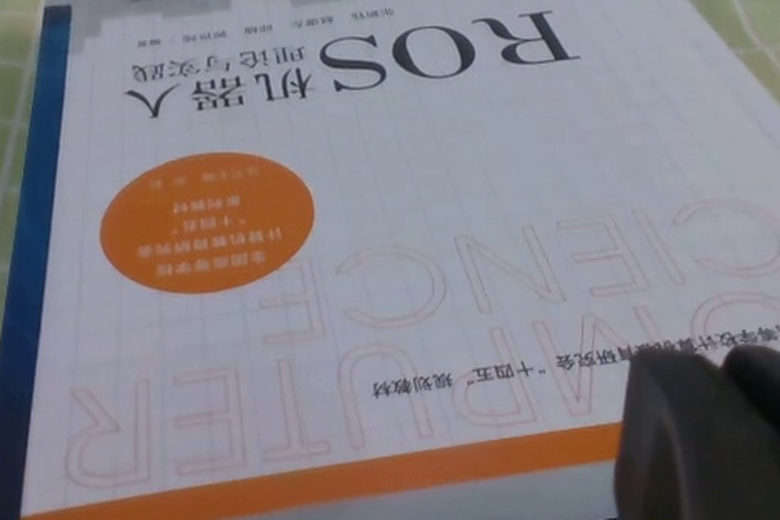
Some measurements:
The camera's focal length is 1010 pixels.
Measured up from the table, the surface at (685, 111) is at 60mm.
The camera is 215mm above the table.
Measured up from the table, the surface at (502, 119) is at 61mm.
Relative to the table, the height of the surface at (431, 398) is 60mm.
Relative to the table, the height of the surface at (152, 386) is 60mm.
